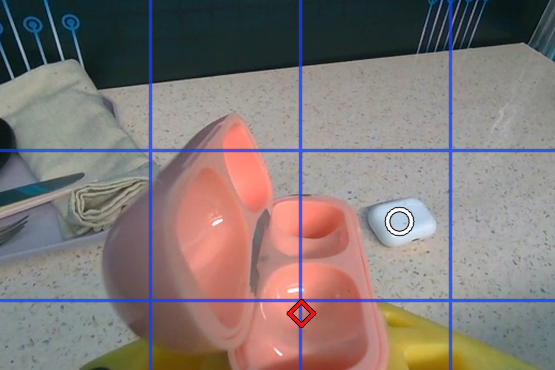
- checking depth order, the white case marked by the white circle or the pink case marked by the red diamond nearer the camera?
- the pink case
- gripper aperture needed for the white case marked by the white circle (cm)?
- 5.9 cm
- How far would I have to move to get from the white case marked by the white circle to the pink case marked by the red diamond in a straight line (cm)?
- 32.3 cm
